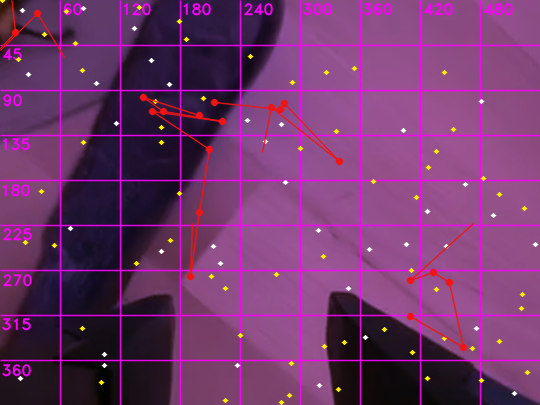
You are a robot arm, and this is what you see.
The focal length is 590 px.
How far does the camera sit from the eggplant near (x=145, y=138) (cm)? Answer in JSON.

{"answer_cm": 14.5}

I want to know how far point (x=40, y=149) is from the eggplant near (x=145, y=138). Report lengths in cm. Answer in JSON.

{"answer_cm": 4.7}

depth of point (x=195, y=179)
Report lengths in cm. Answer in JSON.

{"answer_cm": 18.3}

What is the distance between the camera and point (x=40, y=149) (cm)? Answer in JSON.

{"answer_cm": 17.2}

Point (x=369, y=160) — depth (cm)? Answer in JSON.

{"answer_cm": 19.9}

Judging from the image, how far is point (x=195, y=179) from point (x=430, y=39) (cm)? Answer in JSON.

{"answer_cm": 9.3}

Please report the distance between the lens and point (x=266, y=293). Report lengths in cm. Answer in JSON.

{"answer_cm": 18.8}

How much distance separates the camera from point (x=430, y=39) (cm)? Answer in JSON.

{"answer_cm": 20.6}

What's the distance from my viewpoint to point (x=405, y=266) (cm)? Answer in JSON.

{"answer_cm": 20.0}

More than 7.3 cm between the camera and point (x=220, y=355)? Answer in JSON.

{"answer": true}

